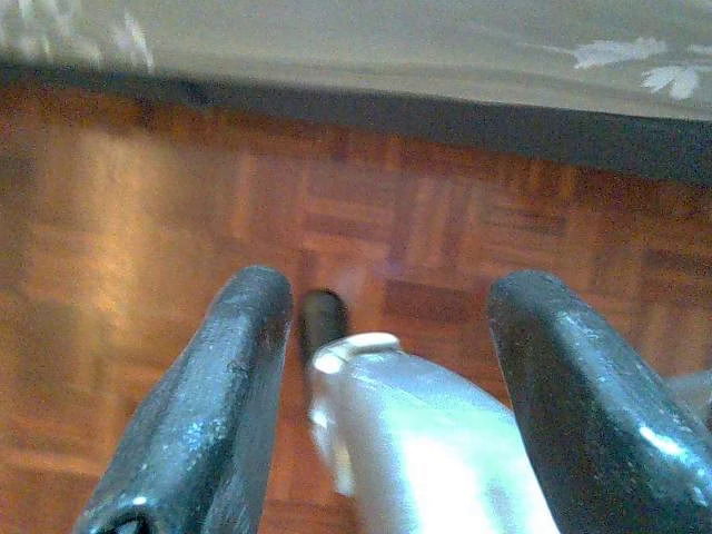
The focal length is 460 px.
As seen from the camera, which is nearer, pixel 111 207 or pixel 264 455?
pixel 264 455

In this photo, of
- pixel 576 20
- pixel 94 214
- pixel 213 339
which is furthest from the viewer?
pixel 94 214

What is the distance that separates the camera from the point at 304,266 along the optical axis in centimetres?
65.7

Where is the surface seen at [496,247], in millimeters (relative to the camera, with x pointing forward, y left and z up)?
(684, -209, 32)

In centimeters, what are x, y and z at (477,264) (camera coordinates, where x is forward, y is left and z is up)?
(68.4, -18.0, 0.6)

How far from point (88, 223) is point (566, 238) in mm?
699

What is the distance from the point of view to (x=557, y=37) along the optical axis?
0.275 m

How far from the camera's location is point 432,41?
0.290 meters

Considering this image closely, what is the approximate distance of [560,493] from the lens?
0.242 feet

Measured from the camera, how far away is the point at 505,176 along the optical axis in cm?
67.0

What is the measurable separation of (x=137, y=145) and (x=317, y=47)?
0.415 meters

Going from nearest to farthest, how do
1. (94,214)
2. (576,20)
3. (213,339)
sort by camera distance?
(213,339) < (576,20) < (94,214)

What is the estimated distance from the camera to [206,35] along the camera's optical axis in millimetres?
316

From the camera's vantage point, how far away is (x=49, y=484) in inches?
25.09

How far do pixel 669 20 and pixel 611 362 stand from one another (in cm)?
29.2

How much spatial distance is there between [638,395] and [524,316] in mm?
27

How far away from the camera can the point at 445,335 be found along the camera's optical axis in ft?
2.246

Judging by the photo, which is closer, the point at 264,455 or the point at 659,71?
the point at 264,455

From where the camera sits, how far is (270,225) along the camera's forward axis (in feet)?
2.141

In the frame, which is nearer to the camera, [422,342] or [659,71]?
[659,71]

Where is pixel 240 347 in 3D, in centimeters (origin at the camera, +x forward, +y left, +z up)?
(6.7, 1.8, -1.2)

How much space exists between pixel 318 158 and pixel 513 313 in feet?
1.922

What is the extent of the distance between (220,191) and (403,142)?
0.271 meters
